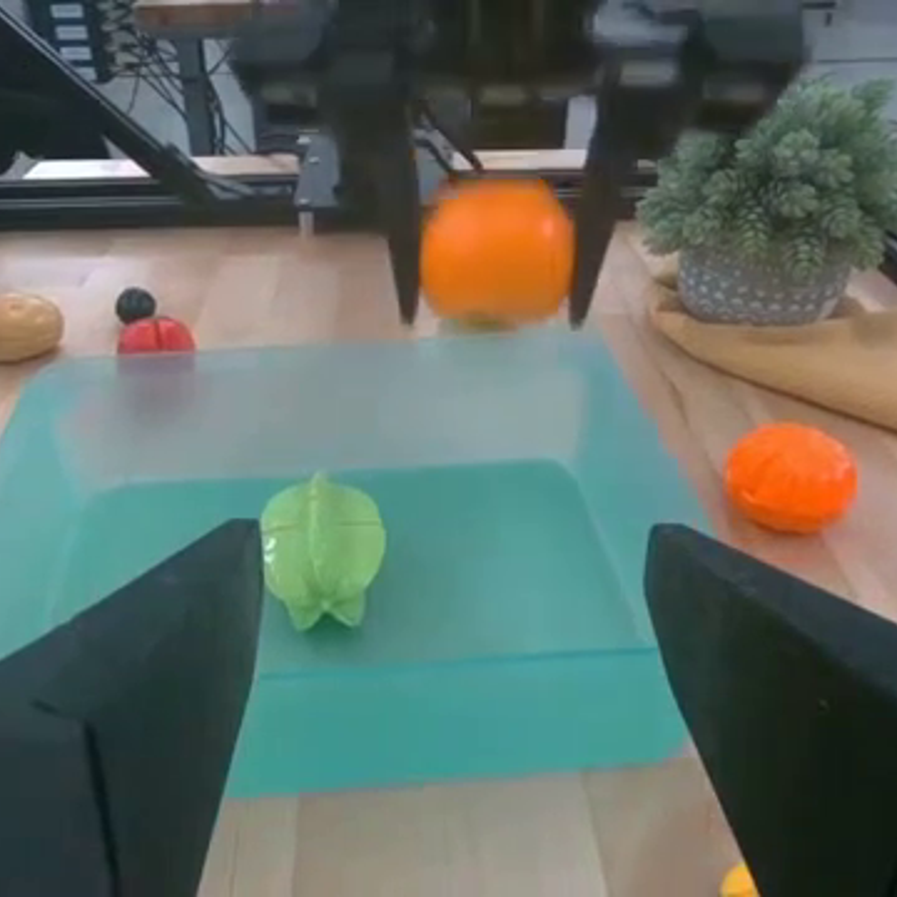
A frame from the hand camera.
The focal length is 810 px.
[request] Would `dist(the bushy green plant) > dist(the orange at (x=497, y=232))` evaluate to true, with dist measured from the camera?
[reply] yes
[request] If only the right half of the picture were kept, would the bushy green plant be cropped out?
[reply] no
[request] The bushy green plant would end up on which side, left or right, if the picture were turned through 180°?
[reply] left
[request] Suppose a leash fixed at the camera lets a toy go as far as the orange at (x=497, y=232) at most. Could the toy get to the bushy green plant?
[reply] no
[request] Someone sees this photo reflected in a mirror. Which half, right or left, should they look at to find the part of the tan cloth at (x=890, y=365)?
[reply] left
